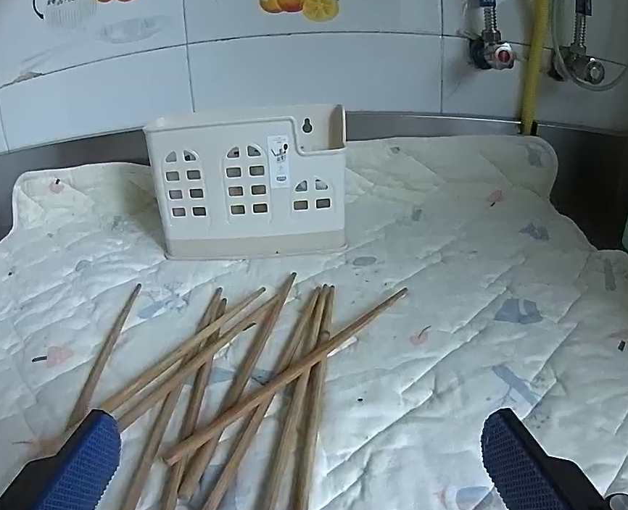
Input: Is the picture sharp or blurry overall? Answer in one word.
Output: Sharp
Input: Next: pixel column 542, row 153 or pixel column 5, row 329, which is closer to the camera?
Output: pixel column 5, row 329
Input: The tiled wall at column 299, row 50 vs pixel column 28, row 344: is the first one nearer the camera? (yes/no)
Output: No.
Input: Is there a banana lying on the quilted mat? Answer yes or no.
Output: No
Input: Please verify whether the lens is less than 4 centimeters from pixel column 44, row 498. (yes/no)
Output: No.
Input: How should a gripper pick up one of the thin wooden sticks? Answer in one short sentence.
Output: Close the fingers gently across the middle of a stick that lies on top of the others.
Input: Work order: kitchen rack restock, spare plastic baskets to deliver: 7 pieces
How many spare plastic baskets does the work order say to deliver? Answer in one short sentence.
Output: The work order says to deliver 7 pieces.
